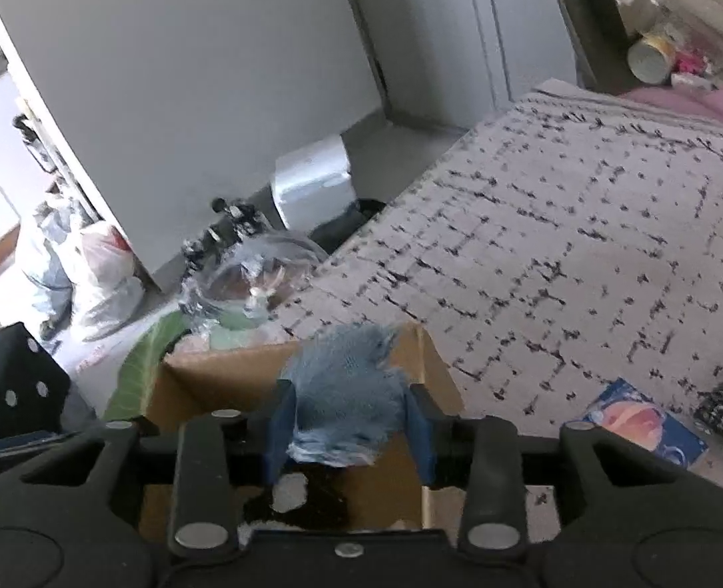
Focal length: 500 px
1. Estimate the distance that separates the point at (211,333) and the point at (162,259). I need it in millimetres. Just the number.
330
2. The point at (134,325) closer than the point at (616,574)?
no
3. Does the point at (530,413) lie farther from the camera than the point at (211,333)?
no
4. Give the depth of the point at (162,259) relative to the camera. I need it in millimetres. Just the number.
1283
5. Tell me how far into the scene the point at (200,148) sits, measured from the camera. I need it in millimetres. Just the number.
1227
6. The point at (530,413) to the point at (550,244), how far? I need it in millimetres. Just the number.
142
